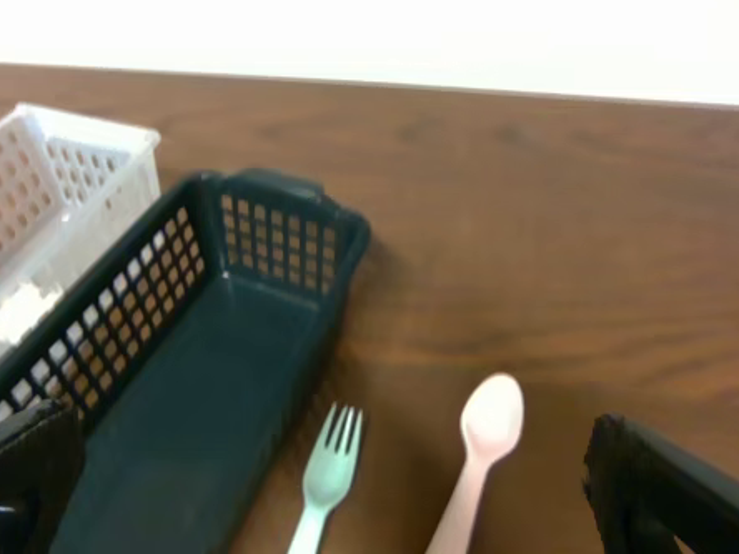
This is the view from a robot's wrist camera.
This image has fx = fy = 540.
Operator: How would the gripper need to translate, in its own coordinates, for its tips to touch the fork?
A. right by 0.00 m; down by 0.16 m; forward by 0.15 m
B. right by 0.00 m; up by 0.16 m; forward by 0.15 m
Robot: A
